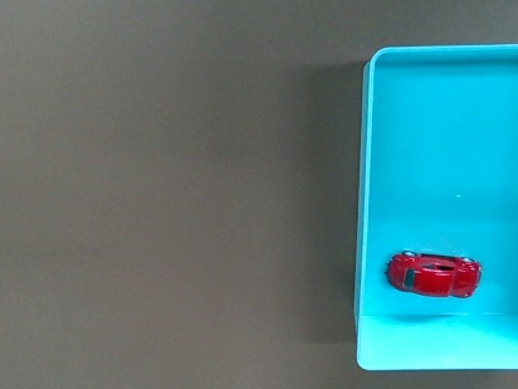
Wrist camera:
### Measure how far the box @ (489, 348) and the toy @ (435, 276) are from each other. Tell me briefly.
The toy @ (435, 276) lies at a distance from the box @ (489, 348) of about 97 mm.

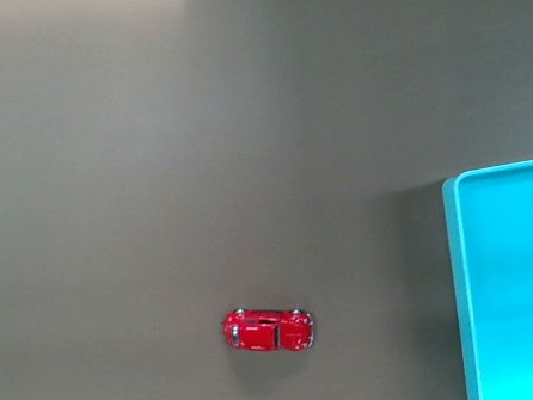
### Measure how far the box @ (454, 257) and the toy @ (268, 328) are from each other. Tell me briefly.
The toy @ (268, 328) lies at a distance from the box @ (454, 257) of about 220 mm.

